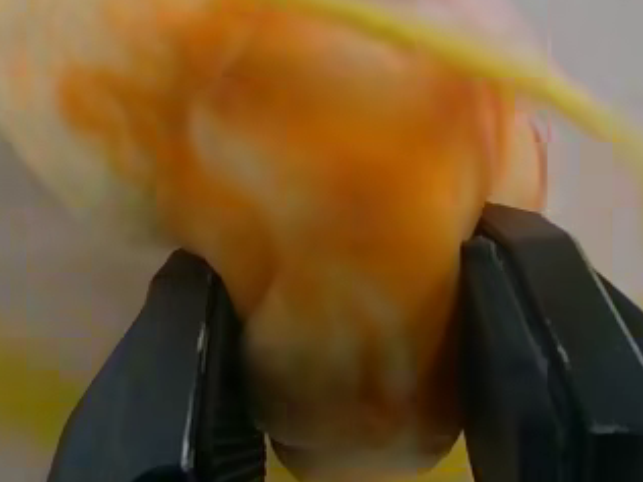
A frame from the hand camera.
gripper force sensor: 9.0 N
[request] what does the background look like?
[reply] pale greyish and blurry, with some yellow
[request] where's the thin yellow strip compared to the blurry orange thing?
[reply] it runs across the top of the orange thing.
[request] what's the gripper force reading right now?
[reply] the gripper force sensor reads 9.0 N.
[request] please estimate depth for point column 78, row 88
(in cm) No need to be exact. Say it as you would aloud.
[reply] eight centimetres
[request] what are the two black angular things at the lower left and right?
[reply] gripper fingers
